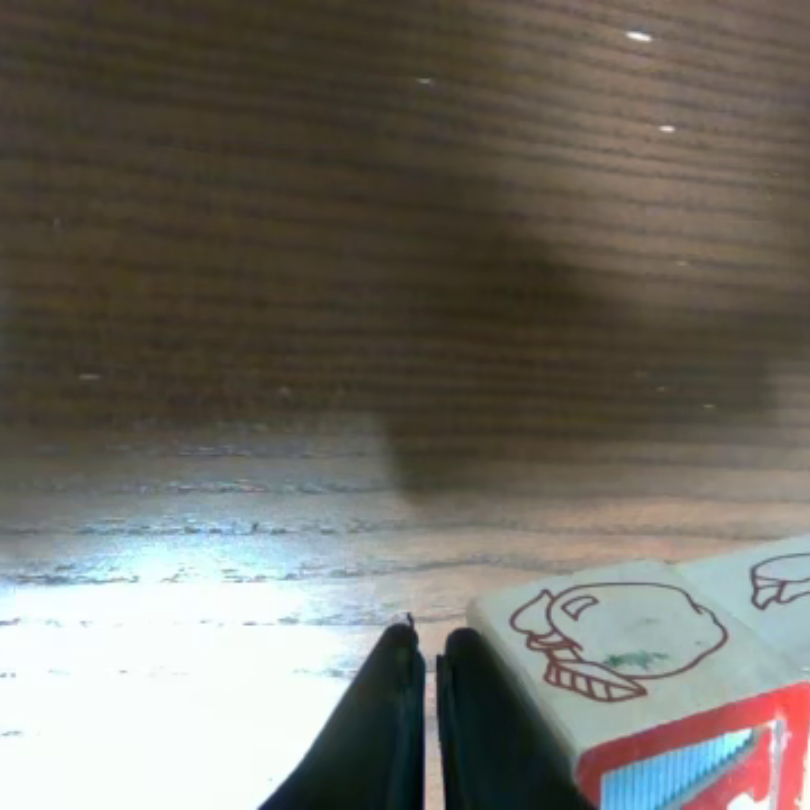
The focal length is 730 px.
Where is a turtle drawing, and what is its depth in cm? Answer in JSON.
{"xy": [622, 633], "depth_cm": 8.5}
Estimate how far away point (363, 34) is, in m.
0.120
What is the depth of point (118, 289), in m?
0.114
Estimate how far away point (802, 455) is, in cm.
17.1
